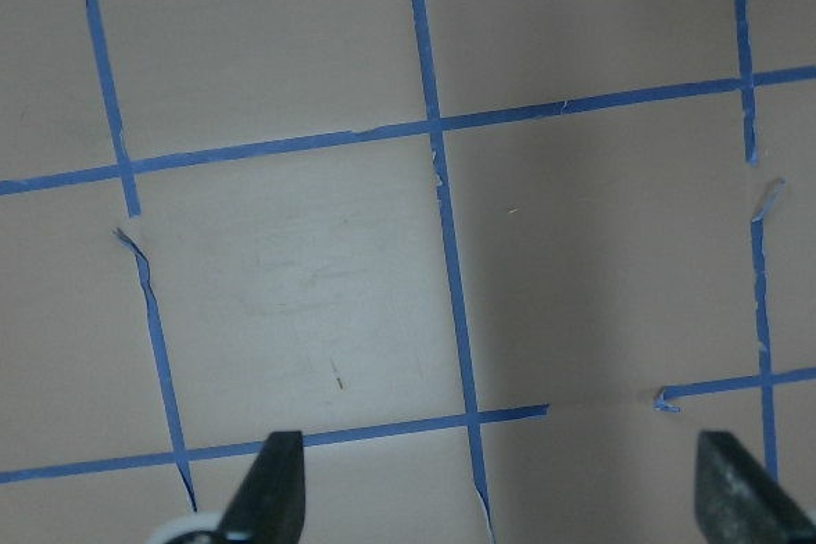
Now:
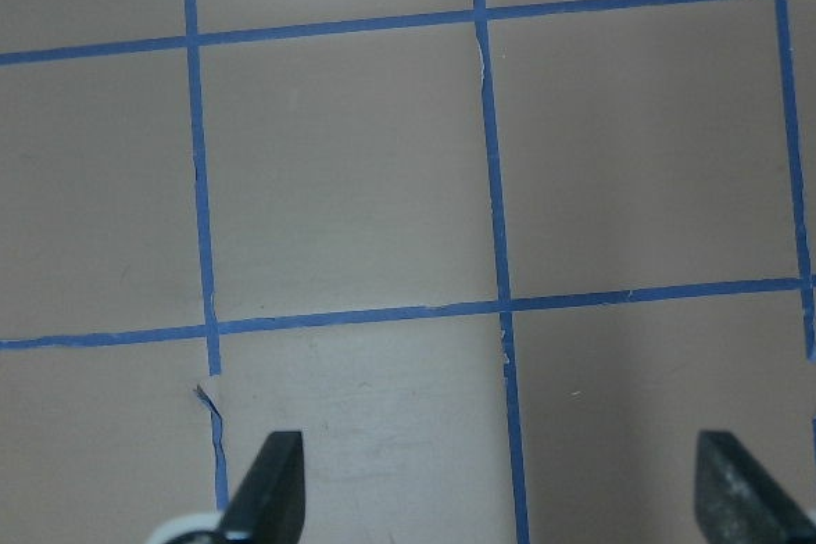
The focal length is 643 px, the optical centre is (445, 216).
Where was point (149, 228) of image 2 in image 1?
[42, 63]
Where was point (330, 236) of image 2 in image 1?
[242, 61]
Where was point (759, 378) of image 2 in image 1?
[698, 184]
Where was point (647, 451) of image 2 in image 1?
[585, 264]
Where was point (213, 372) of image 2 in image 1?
[132, 213]
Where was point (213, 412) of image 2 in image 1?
[137, 255]
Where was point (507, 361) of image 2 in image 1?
[439, 183]
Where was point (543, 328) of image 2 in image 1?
[475, 146]
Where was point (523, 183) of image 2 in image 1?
out of view
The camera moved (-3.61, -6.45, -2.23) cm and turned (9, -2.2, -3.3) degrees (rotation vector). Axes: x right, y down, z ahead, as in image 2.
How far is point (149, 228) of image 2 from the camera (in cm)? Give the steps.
Match in image 1: (42, 63)
Lens distortion: small
Corrected for the turn = (42, 63) rotated by (-9, 2.2, 3.3) degrees = (92, 148)
Parallax in y = 148 - 228 = -80 px
Pixels from centre = 148 - 216 = -68 px
Depth = (focal length * move down - pixels from centre * move ahead) / parallax = (643 * (-6.45) - (-68) * (-2.23)) / (-80) = (-4147.35 - 151.64) / (-80) = -4298.99 / (-80) = 53.7 cm
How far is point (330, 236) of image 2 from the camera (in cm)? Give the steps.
Match in image 1: (242, 61)
Lens distortion: small
Corrected for the turn = (242, 61) rotated by (-9, 2.2, 3.3) degrees = (280, 156)
Parallax in y = 156 - 236 = -80 px
Pixels from centre = 156 - 216 = -60 px
Depth = (focal length * move down - pixels from centre * move ahead) / parallax = (643 * (-6.45) - (-60) * (-2.23)) / (-80) = (-4147.35 - 133.8) / (-80) = -4281.15 / (-80) = 53.5 cm
